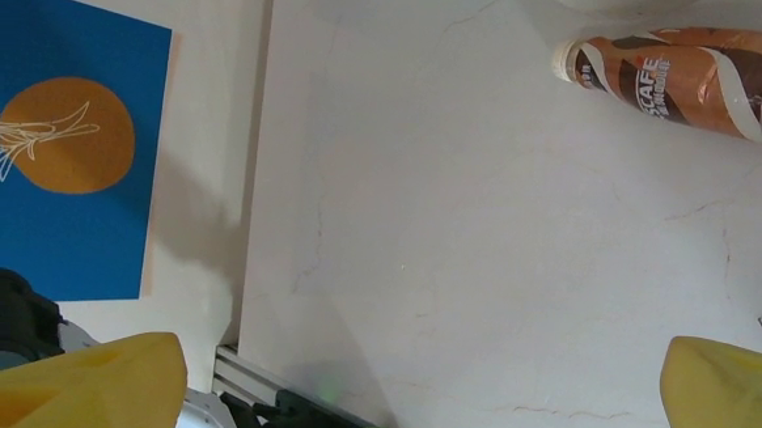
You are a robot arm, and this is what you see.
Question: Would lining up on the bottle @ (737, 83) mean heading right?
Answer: yes

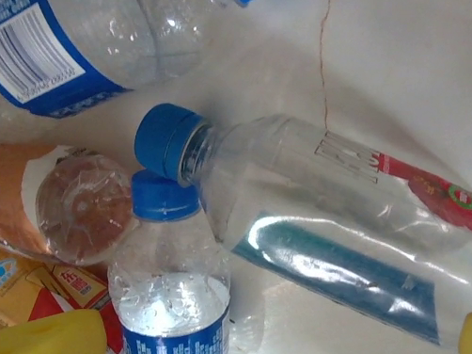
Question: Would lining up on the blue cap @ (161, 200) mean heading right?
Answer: no

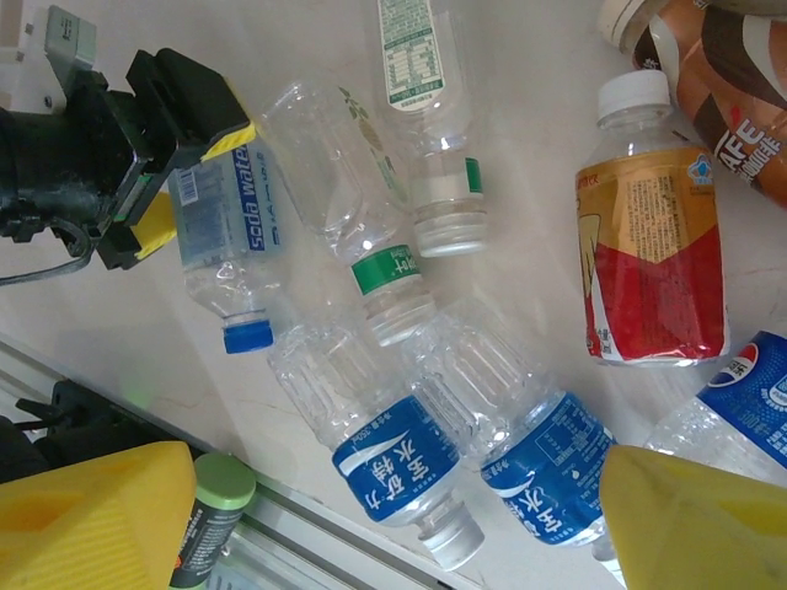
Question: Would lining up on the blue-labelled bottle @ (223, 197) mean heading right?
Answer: no

